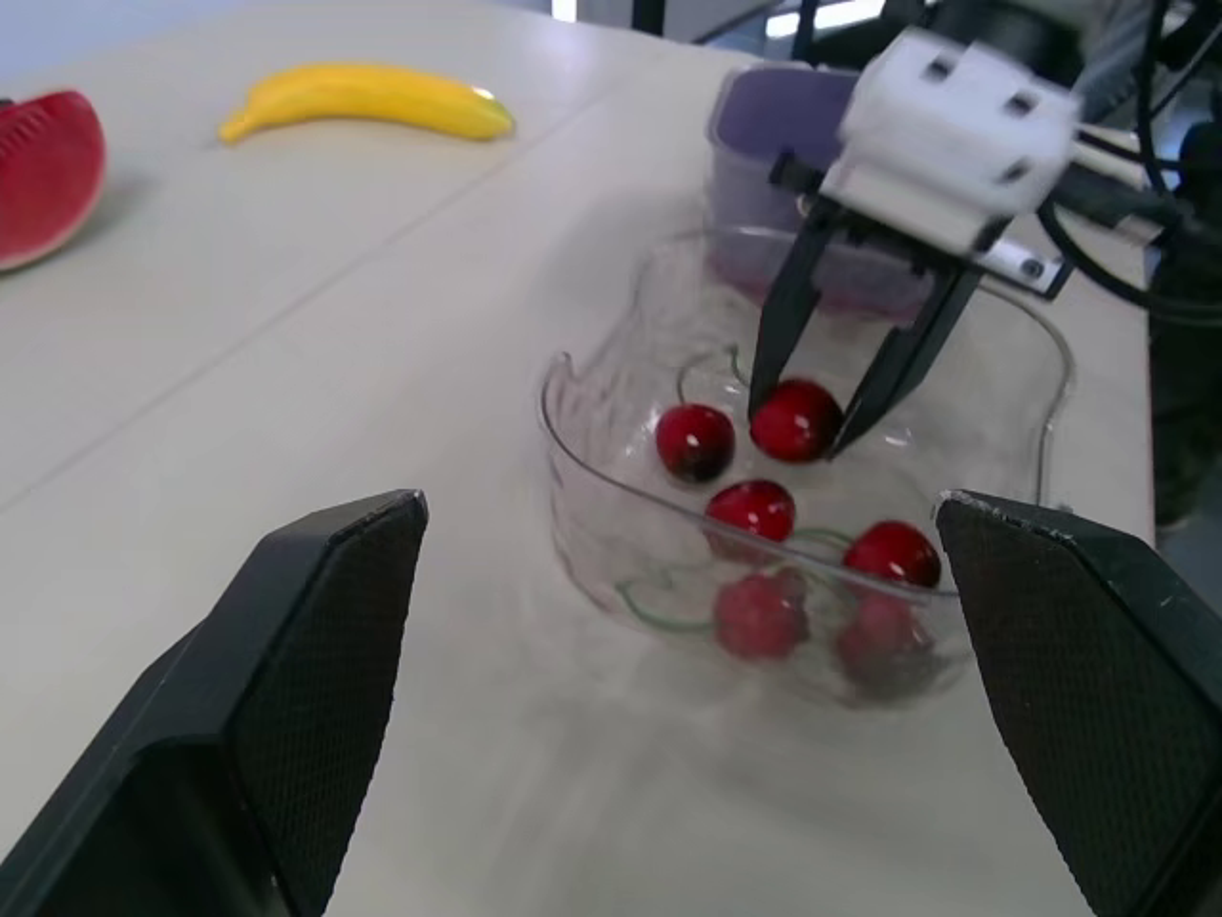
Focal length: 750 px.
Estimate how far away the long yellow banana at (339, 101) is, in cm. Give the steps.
Physical span: about 16.3 cm
Endpoints: (246, 103), (494, 99)
Span in pixels = sqrt((494 - 246)^2 + (103 - 99)^2) = 248 px
Depth = focal length * physical span / span in pixels = 750 * 16.3 / 248 = 49.3 cm
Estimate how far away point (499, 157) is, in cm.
48.5
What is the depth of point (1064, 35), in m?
0.195
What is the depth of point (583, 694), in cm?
22.5
